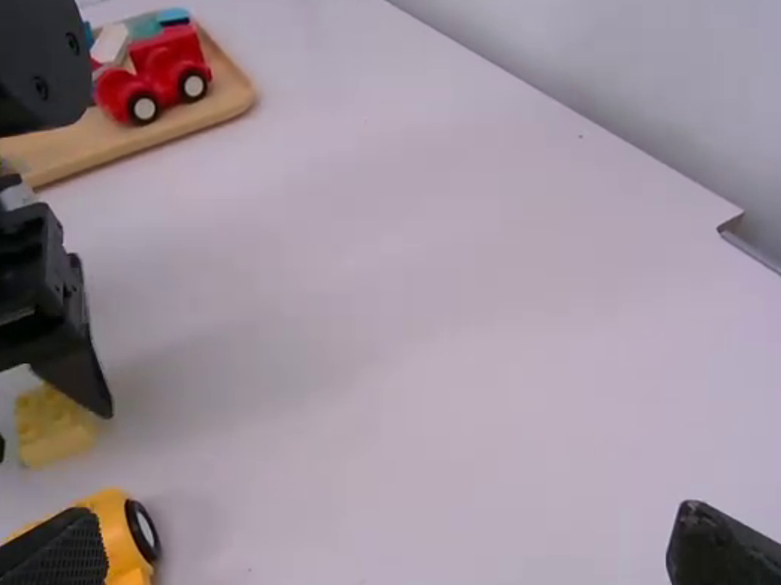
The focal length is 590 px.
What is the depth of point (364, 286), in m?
0.35
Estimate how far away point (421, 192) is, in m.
0.40
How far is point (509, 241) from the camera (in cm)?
36.2
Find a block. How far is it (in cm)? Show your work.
Location: (54, 427)
Edges: (39, 388), (65, 458)
Size in pixels = sqrt((65 - 39)^2 + (458 - 388)^2) = 75 px
True size ≈ 3.8 cm
Depth = focal length * true size / size in pixels = 590 * 3.8 / 75 = 29.9 cm
